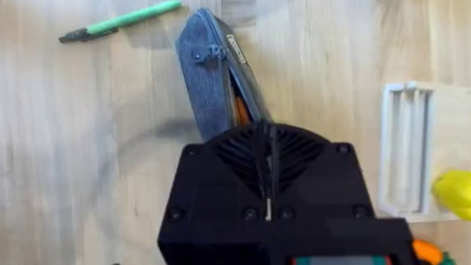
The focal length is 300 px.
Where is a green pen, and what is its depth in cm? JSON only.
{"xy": [107, 27], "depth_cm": 36.6}
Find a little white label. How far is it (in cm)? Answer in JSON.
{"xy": [230, 36], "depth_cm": 34.4}
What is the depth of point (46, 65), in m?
0.36
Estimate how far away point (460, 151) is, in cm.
42.3
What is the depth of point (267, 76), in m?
0.41
